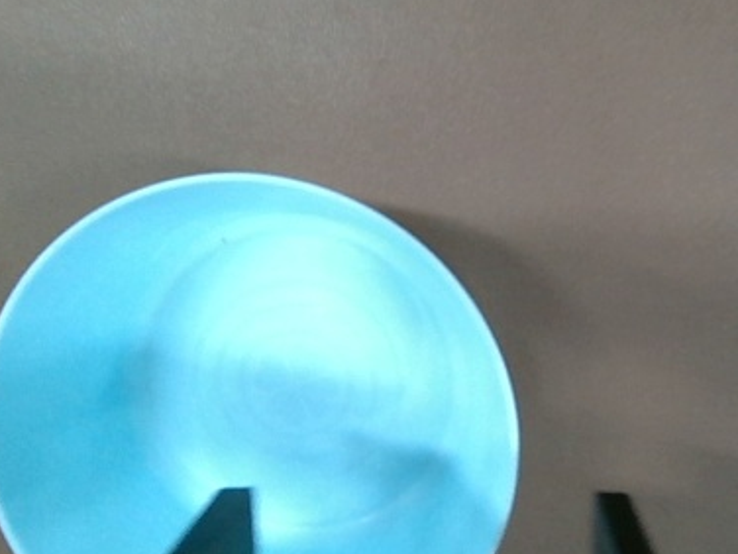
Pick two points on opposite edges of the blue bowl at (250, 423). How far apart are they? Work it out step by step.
True span ≈ 11.8 cm
Edges: (9, 301), (495, 553)
Span in pixels = √((495 - 9)² + (553 - 301)²) = 547 px
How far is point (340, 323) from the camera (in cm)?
20.3
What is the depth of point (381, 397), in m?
0.206
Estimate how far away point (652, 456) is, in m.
0.215
